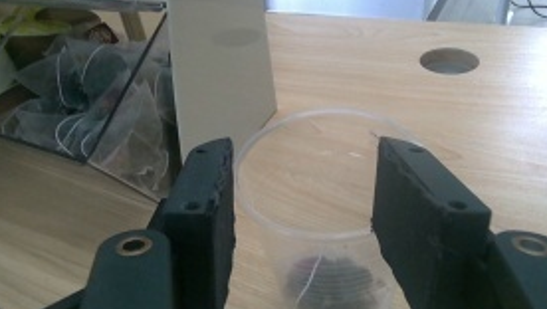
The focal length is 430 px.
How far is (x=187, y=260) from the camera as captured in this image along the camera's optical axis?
0.076 meters

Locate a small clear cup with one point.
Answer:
[326,238]

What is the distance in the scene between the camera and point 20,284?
0.248 m

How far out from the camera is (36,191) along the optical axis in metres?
0.315

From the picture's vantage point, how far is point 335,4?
1816 mm

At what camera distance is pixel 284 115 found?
0.350 meters

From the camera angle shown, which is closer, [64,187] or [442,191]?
[442,191]

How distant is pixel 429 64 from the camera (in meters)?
0.385

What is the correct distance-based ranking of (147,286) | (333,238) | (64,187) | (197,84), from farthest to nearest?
1. (64,187)
2. (197,84)
3. (333,238)
4. (147,286)

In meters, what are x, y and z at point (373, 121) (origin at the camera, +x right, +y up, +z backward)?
(0.041, 0.013, -0.175)

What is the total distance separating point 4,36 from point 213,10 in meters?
0.149

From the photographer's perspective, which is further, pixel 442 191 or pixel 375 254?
pixel 375 254

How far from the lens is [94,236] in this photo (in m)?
0.271

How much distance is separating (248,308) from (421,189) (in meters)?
0.160

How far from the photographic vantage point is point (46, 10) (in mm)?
314

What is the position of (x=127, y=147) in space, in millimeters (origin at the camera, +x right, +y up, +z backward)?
(-77, 4, -226)

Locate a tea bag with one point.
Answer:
[333,288]

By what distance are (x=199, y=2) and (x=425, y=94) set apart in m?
0.200
